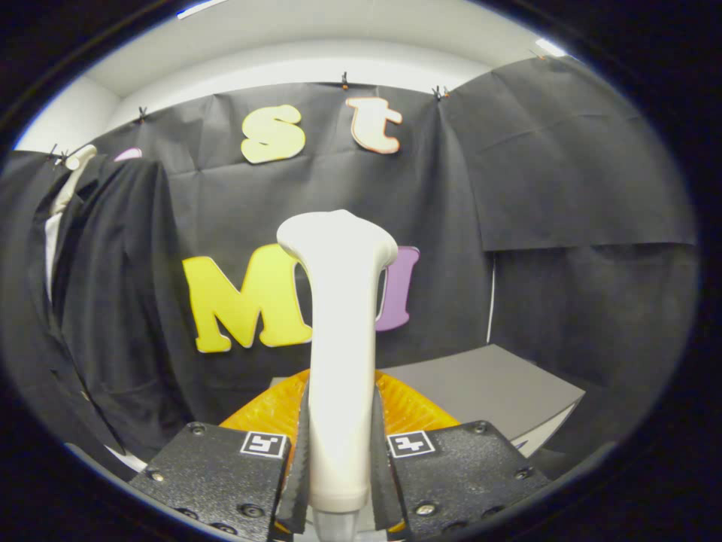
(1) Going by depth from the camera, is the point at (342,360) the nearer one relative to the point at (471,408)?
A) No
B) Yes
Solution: B
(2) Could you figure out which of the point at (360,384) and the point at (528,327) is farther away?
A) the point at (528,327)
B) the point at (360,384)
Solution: A
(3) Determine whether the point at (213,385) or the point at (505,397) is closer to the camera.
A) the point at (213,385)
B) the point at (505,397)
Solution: B
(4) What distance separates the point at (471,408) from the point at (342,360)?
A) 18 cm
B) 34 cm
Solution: B
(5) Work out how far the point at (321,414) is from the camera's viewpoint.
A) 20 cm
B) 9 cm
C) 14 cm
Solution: B
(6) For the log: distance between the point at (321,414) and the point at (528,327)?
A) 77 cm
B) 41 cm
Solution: A
